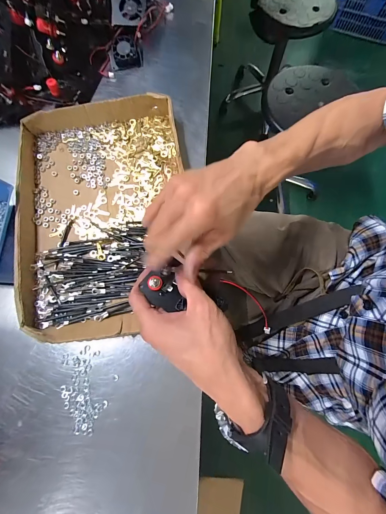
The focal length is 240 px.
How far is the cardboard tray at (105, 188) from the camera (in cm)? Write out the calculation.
Endpoints: (101, 101), (95, 340)
True size ≈ 32.9 cm
Size in the image = √((101 - 95)² + (340 - 101)²) = 239 px
Distance from the camera = focal length · true size / size in the image = 240 · 32.9 / 239 = 33.0 cm
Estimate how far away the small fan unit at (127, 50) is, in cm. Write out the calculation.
Endpoints: (125, 34), (125, 70)
True size ≈ 6.3 cm
Size in the image = 70 - 34 = 36 px
Distance from the camera = focal length · true size / size in the image = 240 · 6.3 / 36 = 42.0 cm
